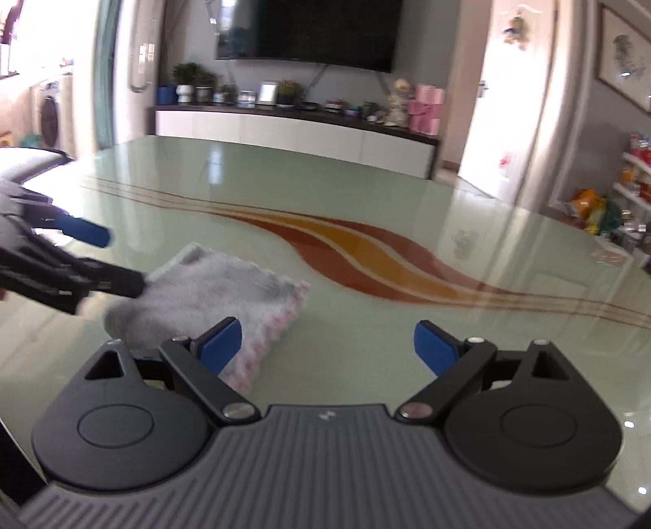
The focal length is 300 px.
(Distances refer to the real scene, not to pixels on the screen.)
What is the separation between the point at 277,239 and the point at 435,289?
17.3cm

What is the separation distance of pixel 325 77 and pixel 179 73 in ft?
3.811

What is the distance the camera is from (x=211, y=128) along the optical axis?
5.881ft

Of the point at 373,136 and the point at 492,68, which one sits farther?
the point at 492,68

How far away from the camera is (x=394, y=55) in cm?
150.6

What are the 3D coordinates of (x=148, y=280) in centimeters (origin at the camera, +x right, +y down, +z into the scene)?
(-13.9, 2.1, 20.4)

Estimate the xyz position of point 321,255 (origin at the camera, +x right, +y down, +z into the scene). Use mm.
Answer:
(-6, 3, 307)

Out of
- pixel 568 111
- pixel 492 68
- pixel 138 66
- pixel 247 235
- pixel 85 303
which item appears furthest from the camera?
pixel 492 68

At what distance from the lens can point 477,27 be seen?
1946mm

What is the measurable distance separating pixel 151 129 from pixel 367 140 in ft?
5.598

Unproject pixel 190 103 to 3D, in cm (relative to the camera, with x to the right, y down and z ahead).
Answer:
(-102.1, -111.2, 187.6)

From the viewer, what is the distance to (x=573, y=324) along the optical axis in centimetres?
25.4

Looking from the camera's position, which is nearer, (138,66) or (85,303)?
(85,303)

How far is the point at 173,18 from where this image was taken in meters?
1.636

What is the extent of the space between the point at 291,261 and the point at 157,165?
15.59 inches

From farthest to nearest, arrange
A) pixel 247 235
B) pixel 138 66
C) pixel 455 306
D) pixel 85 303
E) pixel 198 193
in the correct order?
1. pixel 138 66
2. pixel 198 193
3. pixel 247 235
4. pixel 455 306
5. pixel 85 303

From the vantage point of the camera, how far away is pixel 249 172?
498 millimetres

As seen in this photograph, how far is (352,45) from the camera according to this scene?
1531 mm

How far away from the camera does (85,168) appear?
0.461 metres

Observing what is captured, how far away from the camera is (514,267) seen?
0.342m

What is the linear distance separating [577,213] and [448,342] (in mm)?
2287

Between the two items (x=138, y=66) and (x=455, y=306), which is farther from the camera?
(x=138, y=66)

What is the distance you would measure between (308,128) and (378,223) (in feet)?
4.763
